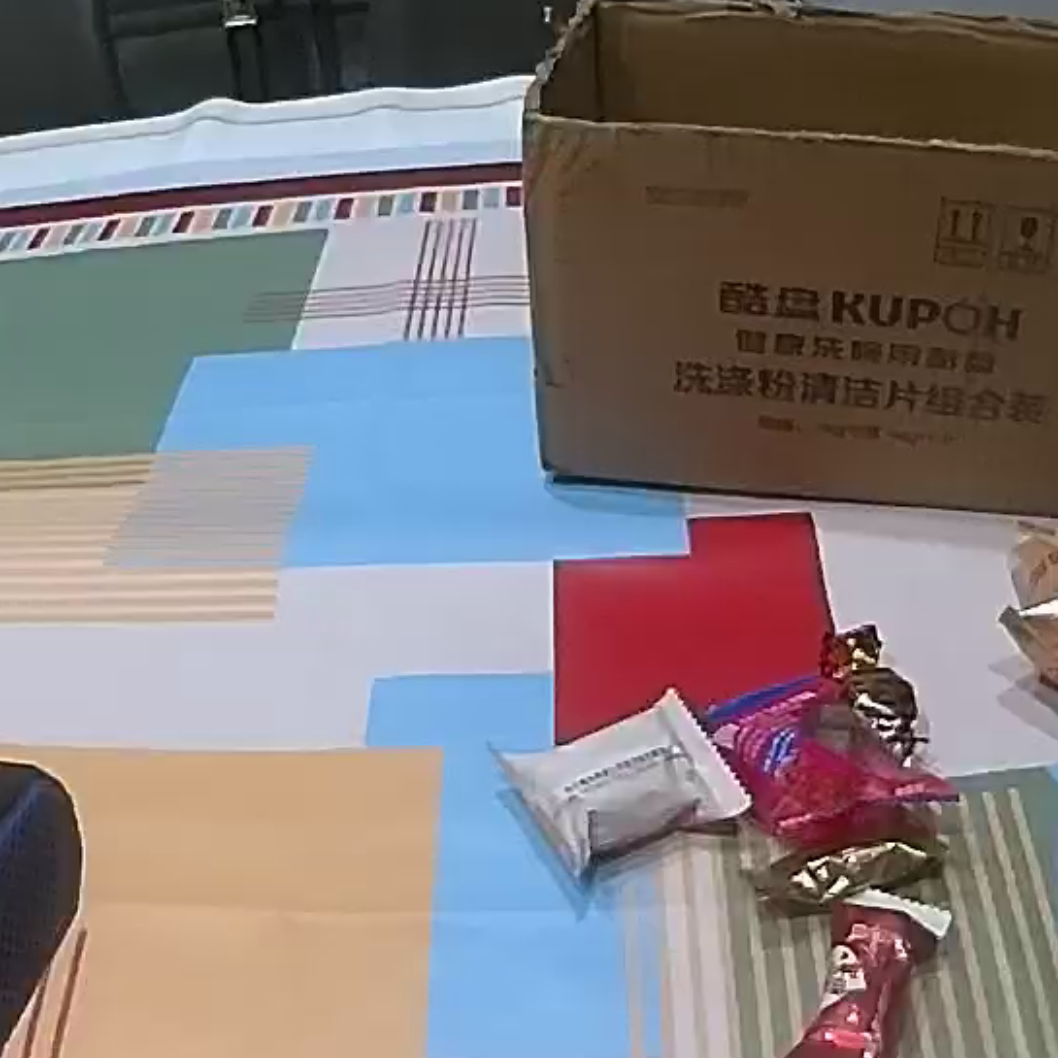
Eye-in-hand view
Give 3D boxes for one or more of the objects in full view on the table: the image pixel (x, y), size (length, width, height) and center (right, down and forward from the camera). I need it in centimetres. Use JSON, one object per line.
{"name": "red snack packet", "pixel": [814, 773], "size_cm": [6.4, 5.3, 3.3], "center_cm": [8.7, 6.9, 34.4]}
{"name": "white snack packet", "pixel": [653, 771], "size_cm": [5.9, 4.1, 2.9], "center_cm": [2.8, 7.8, 34.5]}

